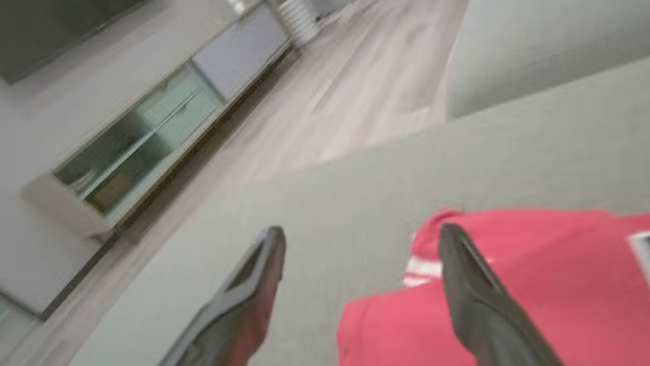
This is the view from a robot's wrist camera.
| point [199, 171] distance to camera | 2276 millimeters. |
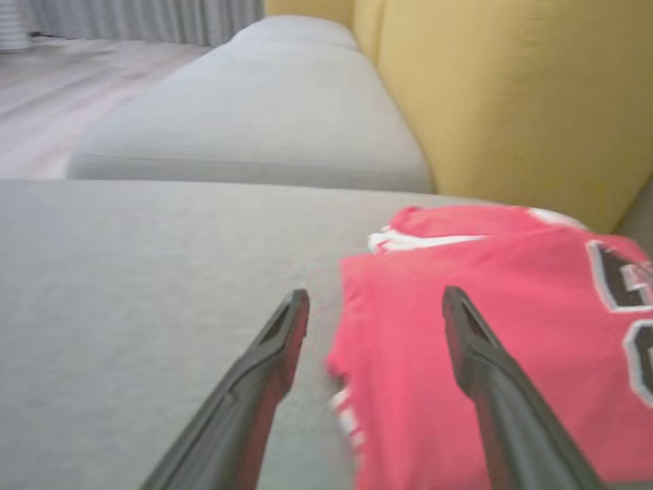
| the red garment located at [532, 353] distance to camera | 146 millimeters. |
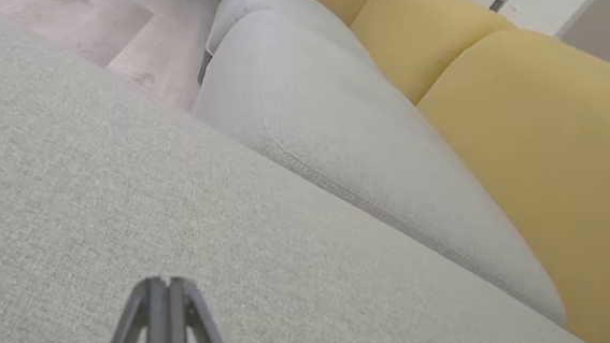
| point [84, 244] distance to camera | 212 millimeters. |
